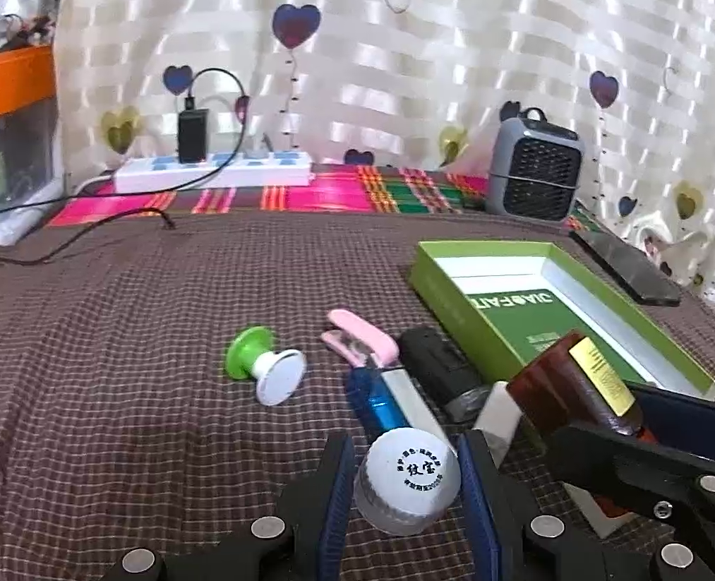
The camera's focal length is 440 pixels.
the surface at (479,67) camera depth ... 0.559 m
estimated depth of the surface at (680,524) ... 0.068 m
3D distance between the surface at (338,142) and the surface at (706,495) ... 0.622 m
the surface at (72,212)/the surface at (697,327) farther from lens ... The surface at (72,212)
Euclidean the surface at (72,212)–the surface at (711,234) ... 1.052 m
